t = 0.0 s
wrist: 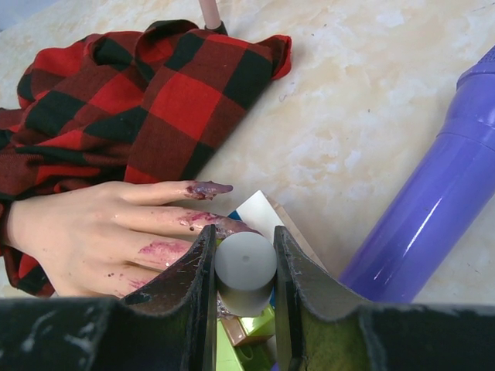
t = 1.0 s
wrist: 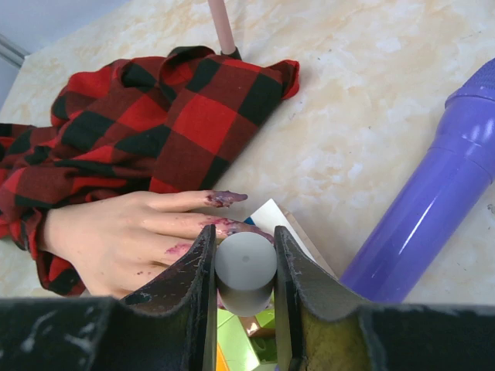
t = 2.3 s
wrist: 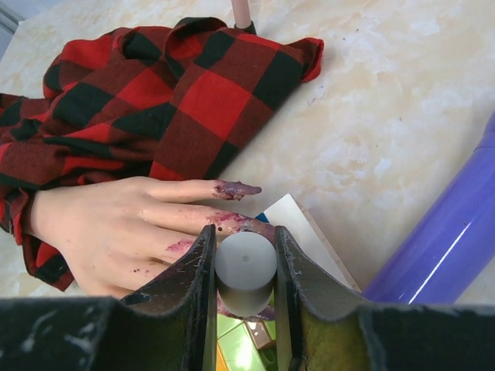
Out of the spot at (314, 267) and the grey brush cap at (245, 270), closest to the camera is the spot at (314, 267).
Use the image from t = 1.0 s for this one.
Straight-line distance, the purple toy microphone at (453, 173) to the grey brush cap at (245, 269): twelve centimetres.
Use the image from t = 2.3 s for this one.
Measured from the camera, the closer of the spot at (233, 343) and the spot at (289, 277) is the spot at (289, 277).
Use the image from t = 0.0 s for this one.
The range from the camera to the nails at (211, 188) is twenty centimetres.
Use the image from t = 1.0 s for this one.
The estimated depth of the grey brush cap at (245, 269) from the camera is twelve centimetres.
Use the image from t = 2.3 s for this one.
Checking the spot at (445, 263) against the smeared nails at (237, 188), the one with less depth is the spot at (445, 263).
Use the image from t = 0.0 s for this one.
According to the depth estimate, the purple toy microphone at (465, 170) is fourteen centimetres from the camera.
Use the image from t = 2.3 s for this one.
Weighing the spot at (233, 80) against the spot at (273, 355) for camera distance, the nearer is the spot at (273, 355).
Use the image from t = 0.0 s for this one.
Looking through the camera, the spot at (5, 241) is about twenty-five centimetres away.
